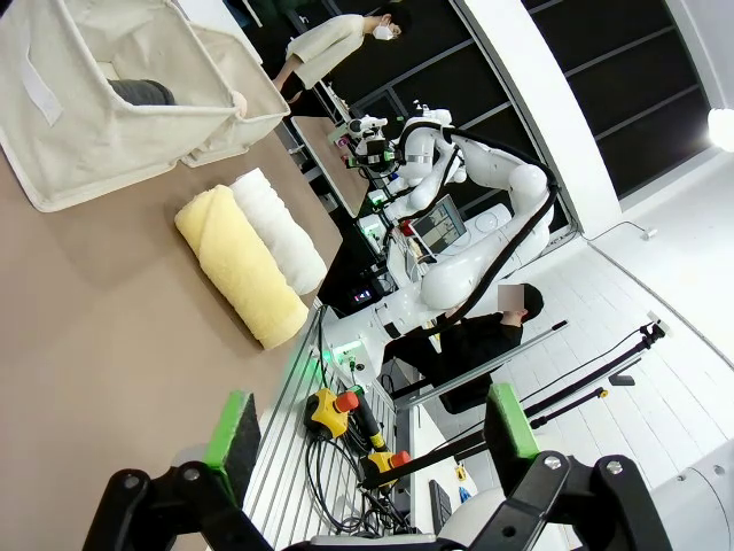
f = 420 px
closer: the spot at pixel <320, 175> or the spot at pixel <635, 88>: spot at pixel <320, 175>
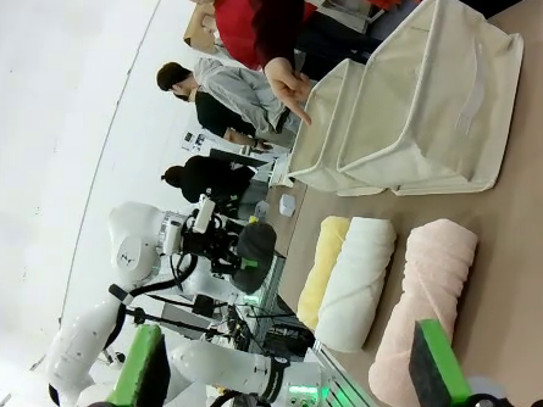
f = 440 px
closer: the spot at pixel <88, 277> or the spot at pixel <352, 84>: spot at pixel <352, 84>
